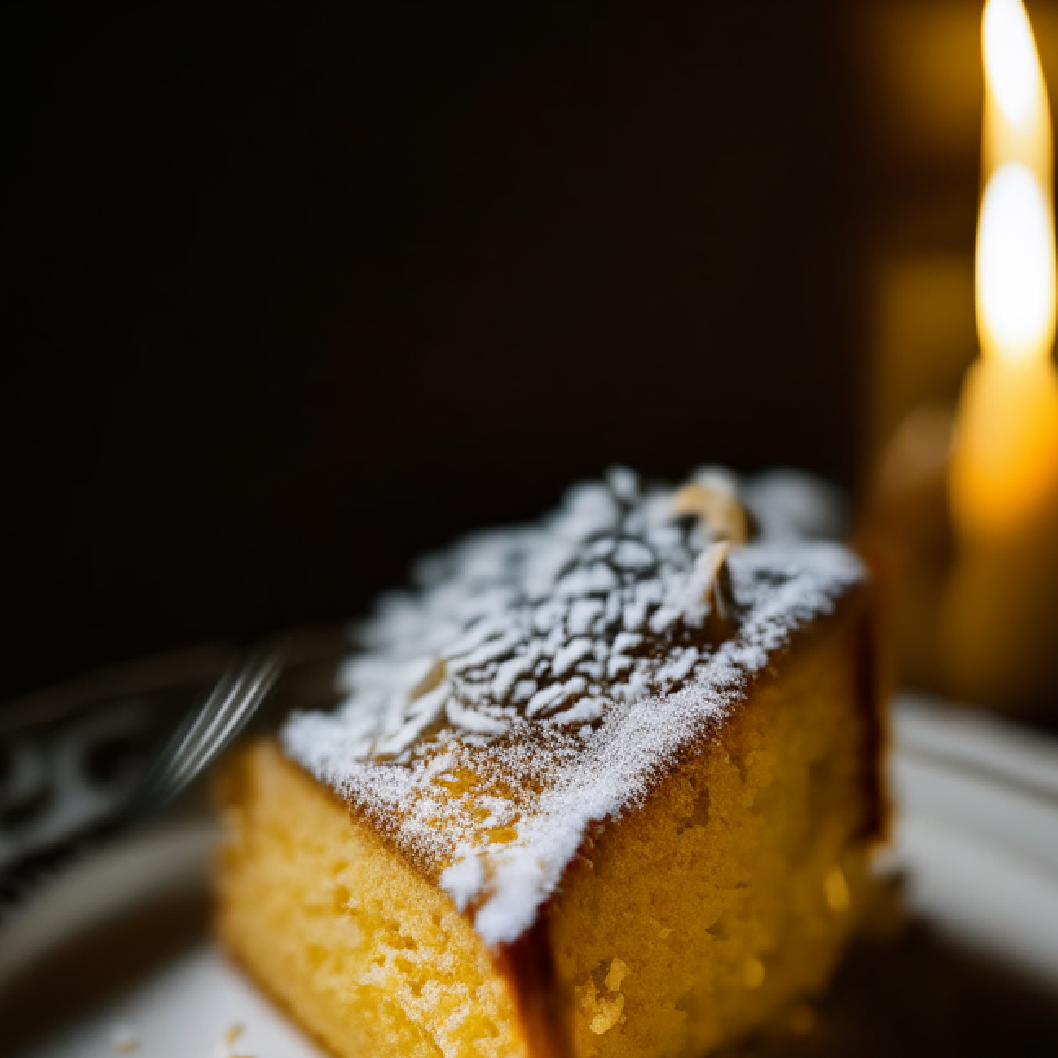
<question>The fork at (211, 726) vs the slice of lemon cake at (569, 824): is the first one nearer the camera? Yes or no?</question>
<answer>no</answer>
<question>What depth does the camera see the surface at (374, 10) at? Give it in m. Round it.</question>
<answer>0.39 metres</answer>
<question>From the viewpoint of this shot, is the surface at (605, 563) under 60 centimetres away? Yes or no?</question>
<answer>yes</answer>
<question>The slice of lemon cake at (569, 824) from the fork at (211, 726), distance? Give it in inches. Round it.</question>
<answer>4 inches</answer>
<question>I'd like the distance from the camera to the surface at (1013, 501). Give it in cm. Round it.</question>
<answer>40 centimetres</answer>
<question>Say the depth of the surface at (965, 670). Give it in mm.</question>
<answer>386 millimetres</answer>
